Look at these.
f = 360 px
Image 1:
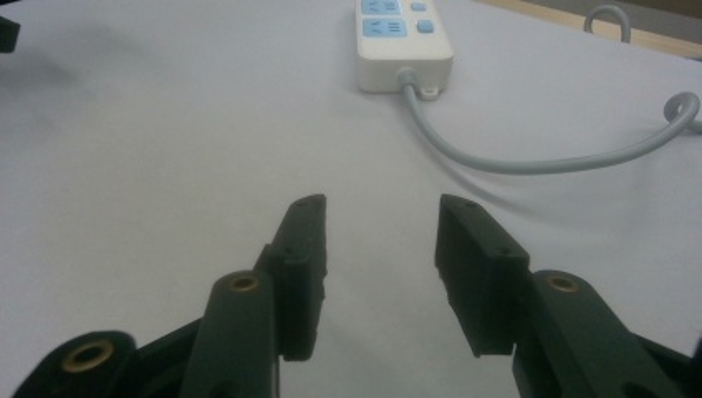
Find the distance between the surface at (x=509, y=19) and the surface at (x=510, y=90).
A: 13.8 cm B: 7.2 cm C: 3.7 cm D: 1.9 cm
A
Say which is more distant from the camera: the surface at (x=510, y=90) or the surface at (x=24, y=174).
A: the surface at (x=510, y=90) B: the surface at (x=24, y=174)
A
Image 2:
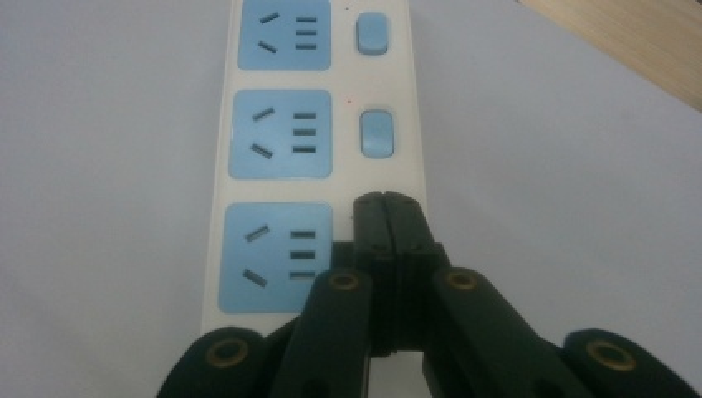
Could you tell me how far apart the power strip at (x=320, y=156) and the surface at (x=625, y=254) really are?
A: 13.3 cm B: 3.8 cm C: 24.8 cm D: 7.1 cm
A
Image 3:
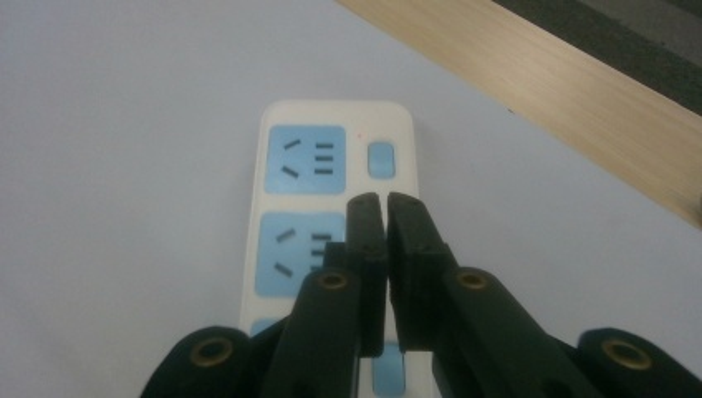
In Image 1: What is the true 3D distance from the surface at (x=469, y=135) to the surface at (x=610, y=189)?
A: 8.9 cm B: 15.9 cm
A
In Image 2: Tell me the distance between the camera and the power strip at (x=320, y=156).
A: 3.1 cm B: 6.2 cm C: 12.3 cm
C
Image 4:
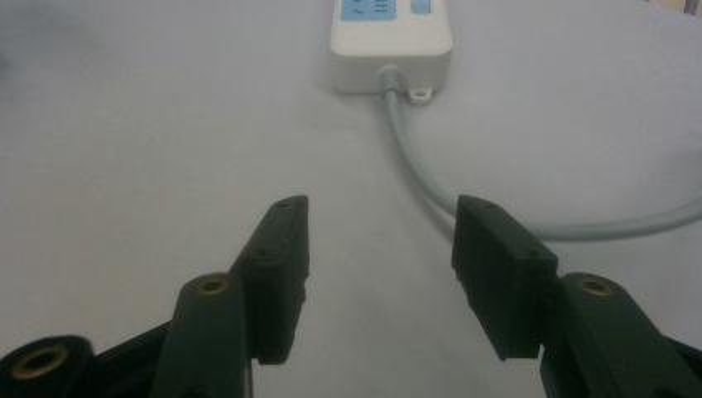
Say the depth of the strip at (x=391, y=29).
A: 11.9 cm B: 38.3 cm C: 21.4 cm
C
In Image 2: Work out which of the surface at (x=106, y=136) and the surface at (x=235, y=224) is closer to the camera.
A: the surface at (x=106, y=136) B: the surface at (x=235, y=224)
B
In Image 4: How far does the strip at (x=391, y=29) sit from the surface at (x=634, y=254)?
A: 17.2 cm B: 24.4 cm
A
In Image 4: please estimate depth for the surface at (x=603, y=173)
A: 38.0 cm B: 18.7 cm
B
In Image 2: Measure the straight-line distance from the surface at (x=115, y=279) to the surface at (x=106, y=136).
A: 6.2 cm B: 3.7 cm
A
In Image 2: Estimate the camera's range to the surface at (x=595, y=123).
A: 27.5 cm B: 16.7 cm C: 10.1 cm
B
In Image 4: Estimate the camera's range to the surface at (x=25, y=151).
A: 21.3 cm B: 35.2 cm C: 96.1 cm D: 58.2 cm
A
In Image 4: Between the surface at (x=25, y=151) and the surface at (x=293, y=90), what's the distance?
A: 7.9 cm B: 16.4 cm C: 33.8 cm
B
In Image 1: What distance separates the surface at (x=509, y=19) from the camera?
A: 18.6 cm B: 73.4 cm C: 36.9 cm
C
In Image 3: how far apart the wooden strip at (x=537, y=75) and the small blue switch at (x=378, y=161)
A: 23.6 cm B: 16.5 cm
B
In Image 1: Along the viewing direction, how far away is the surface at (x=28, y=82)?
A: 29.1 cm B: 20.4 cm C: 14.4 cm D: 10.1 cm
A
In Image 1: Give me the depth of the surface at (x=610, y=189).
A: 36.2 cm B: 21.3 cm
B
